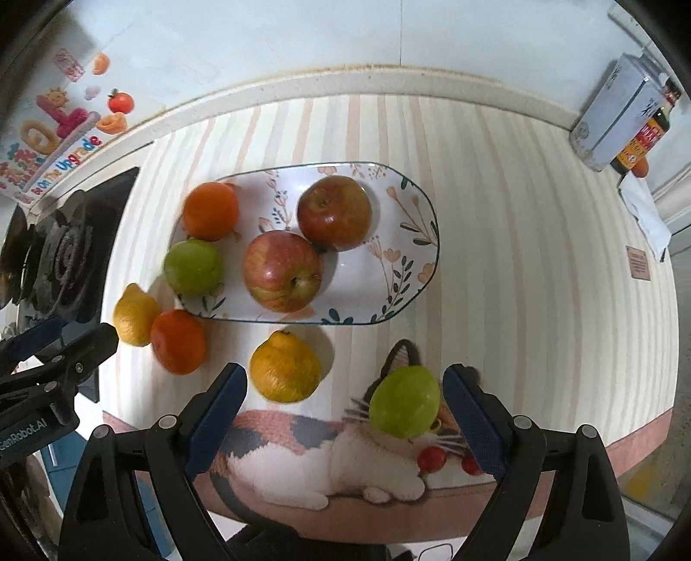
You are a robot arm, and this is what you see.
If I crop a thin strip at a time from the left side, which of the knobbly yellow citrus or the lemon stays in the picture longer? the knobbly yellow citrus
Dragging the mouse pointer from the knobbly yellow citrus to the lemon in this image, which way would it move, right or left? left
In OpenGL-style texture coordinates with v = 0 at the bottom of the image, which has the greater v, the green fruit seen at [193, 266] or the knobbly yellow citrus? the green fruit
